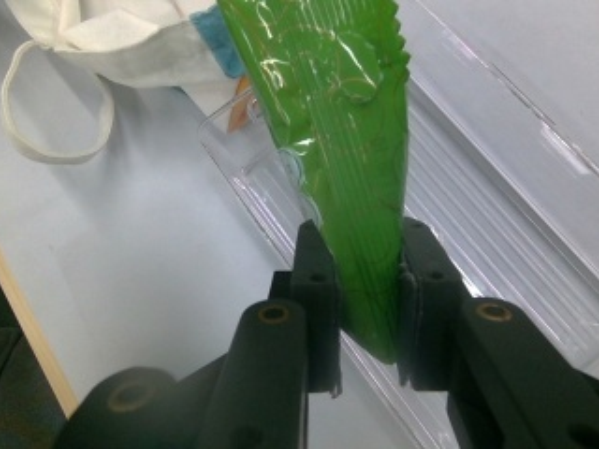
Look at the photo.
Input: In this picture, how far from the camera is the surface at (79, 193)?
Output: About 336 mm.
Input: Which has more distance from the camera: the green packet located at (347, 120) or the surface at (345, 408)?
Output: The surface at (345, 408) is the more distant one.
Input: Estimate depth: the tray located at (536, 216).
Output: It's about 271 mm away.
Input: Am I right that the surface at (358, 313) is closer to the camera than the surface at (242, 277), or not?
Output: Yes
